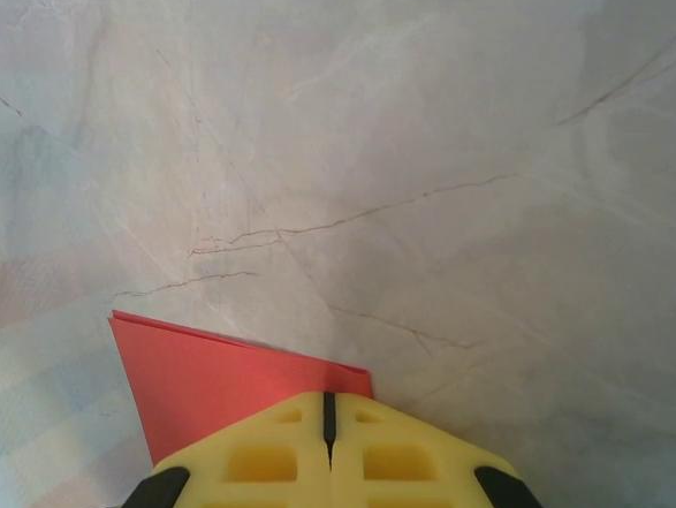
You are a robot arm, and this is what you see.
[request] Next, the distance between the sheet at (209, 372) and the spot at pixel (188, 401). No need to be exact. Use a full sentence.
[reply] The straight-line distance between the sheet at (209, 372) and the spot at pixel (188, 401) is 2 centimetres.
[request] How far is the sheet at (209, 372) from me, looking through this camera? No need to be exact. Use a full sentence.
[reply] The sheet at (209, 372) lies at roughly 12 centimetres from the camera.
[request] the depth at the spot at pixel (259, 182)? No need to be exact. Use a full sentence.
[reply] Measured from the camera, the spot at pixel (259, 182) is 9 centimetres away.
[request] The spot at pixel (270, 411) is how far from the spot at pixel (259, 182)? No need to be exact. Use a full sentence.
[reply] The real-world distance between the spot at pixel (259, 182) and the spot at pixel (270, 411) is approximately 4 centimetres.
[request] Depth order question: does the spot at pixel (177, 159) come after the spot at pixel (188, 401) going away from the camera? True or false?
[reply] false
[request] Now find how far the spot at pixel (203, 321) is from the spot at pixel (177, 159). No need to be exact. Use a full sentence.
[reply] In the real scene, the spot at pixel (177, 159) and the spot at pixel (203, 321) are separated by 4 centimetres, point to point.
[request] What's the depth of the spot at pixel (203, 321) in this frame? No need to be exact. Use a full sentence.
[reply] Judging by eye, the spot at pixel (203, 321) is 11 centimetres from the camera.
